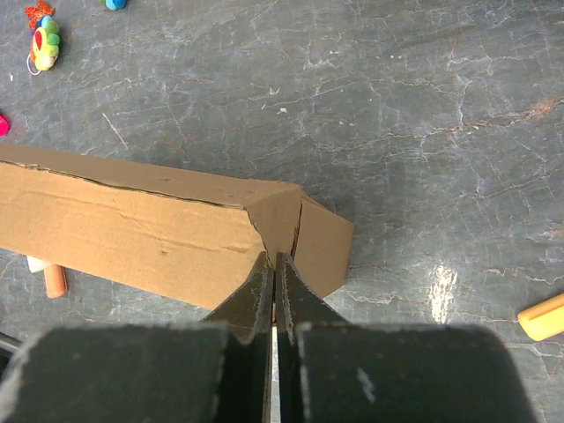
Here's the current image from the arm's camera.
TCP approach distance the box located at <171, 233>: 2.7 centimetres
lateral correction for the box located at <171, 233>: Left
